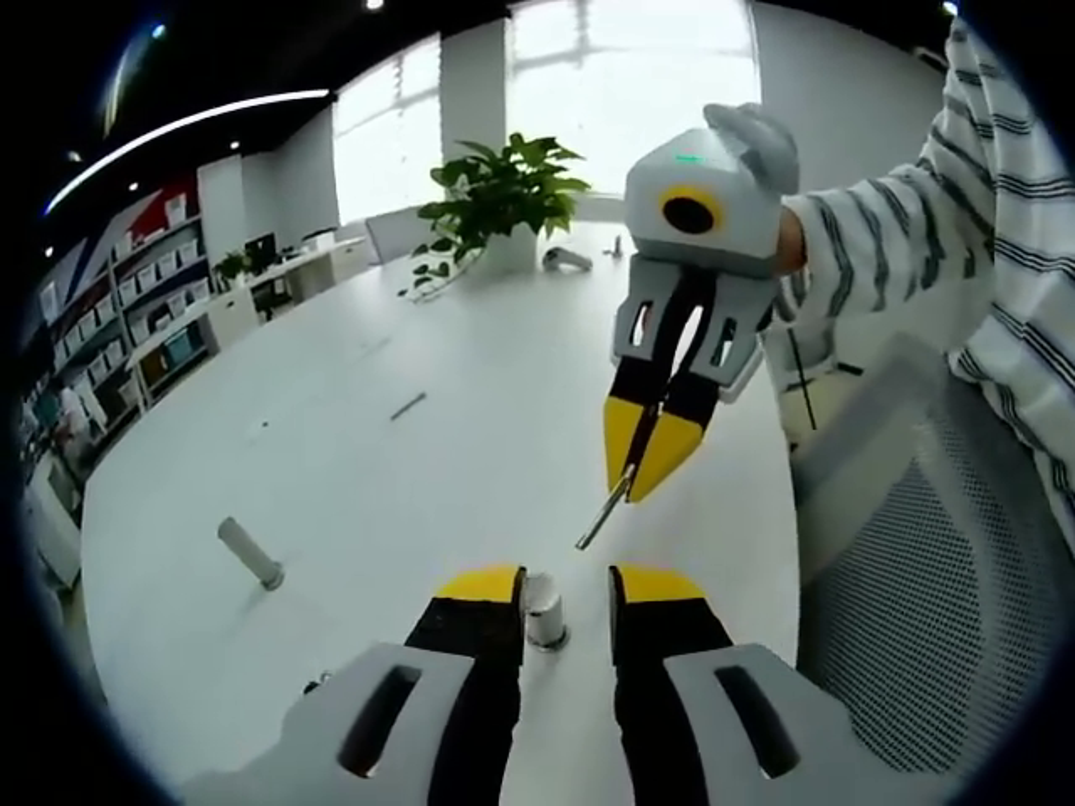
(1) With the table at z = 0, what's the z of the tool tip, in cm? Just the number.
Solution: 9.6
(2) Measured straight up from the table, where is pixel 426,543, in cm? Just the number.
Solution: 0.0
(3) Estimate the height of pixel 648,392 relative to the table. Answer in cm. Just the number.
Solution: 11.8
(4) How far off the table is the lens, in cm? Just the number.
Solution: 21.2
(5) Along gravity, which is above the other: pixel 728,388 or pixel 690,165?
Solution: pixel 690,165
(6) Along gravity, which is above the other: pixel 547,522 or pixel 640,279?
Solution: pixel 640,279
